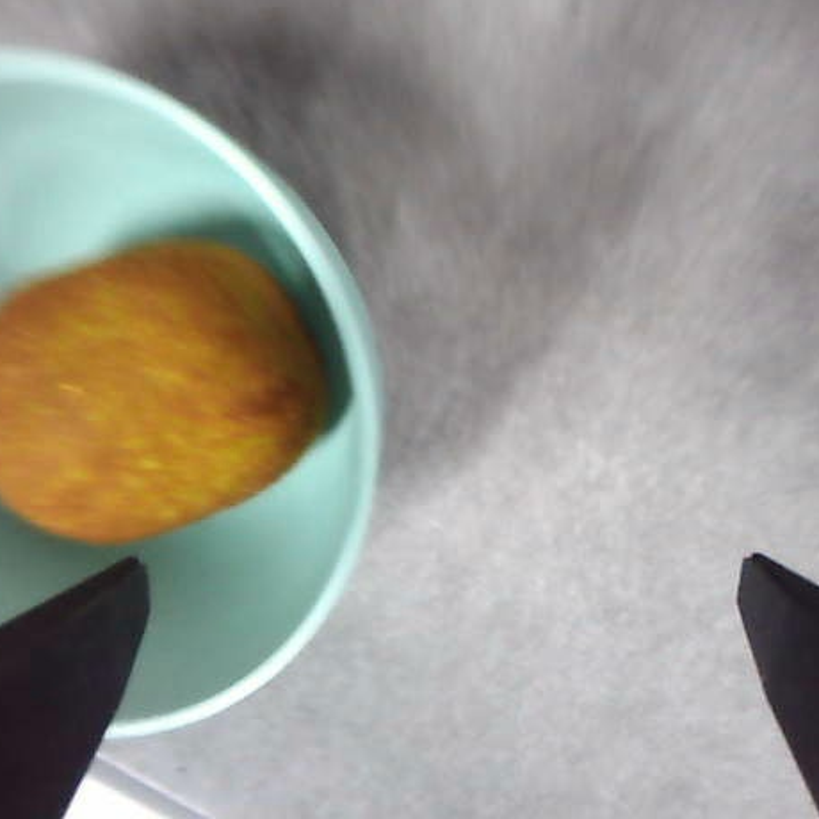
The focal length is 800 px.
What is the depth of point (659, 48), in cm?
15.6
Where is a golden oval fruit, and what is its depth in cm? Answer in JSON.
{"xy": [136, 389], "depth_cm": 14.5}
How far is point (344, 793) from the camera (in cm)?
20.8
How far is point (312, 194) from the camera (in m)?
0.174
